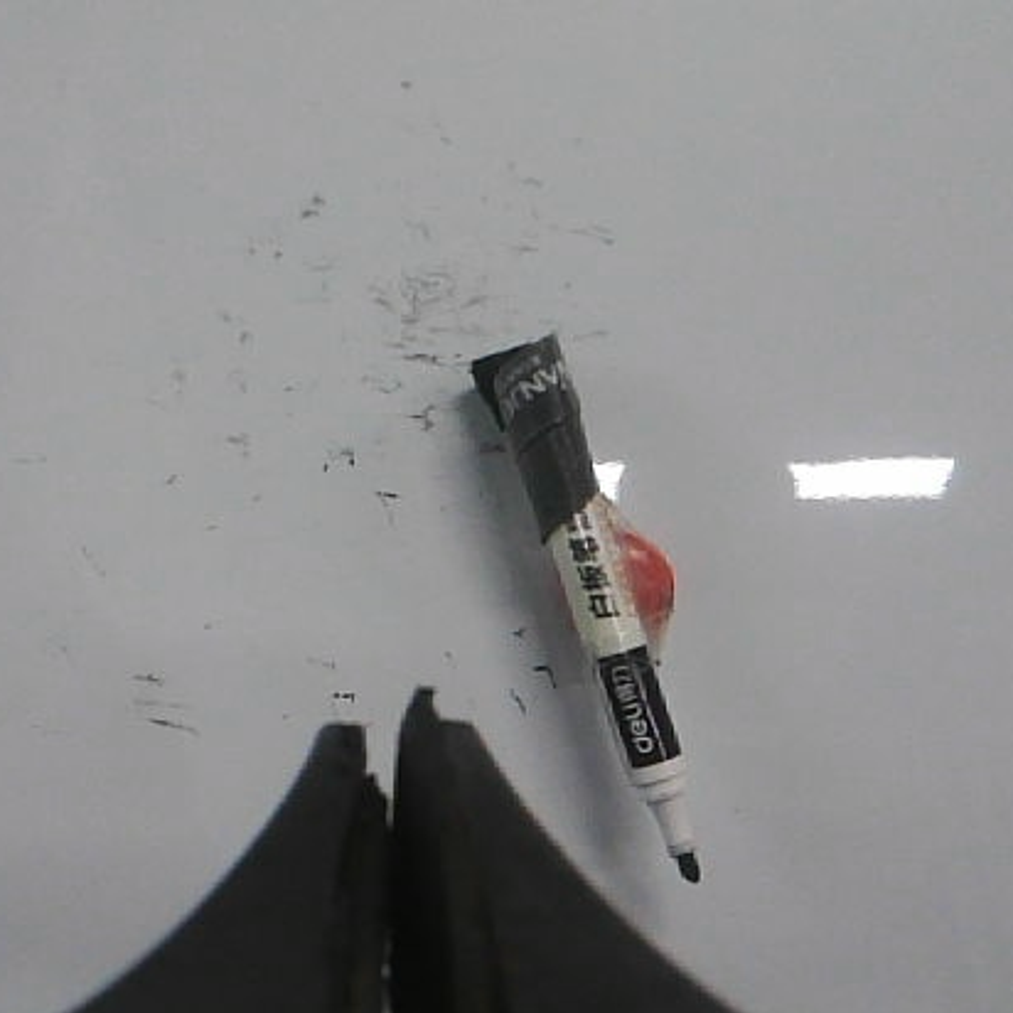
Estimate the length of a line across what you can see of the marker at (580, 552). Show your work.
Actual span ≈ 13.7 cm
Endpoints: (513, 350), (689, 879)
Span in pixels = √((689 - 513)² + (879 - 350)²) = 558 px
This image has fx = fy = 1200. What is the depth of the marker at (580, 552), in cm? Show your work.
Depth = focal length × actual span / span in pixels = 1200 × 13.7 / 558 = 29.5 cm
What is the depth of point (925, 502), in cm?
31.3
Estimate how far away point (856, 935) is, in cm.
31.0
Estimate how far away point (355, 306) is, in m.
0.323
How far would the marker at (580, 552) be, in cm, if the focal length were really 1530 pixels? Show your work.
Depth = focal length × actual span / span in pixels = 1530 × 13.7 / 558 = 37.6 cm
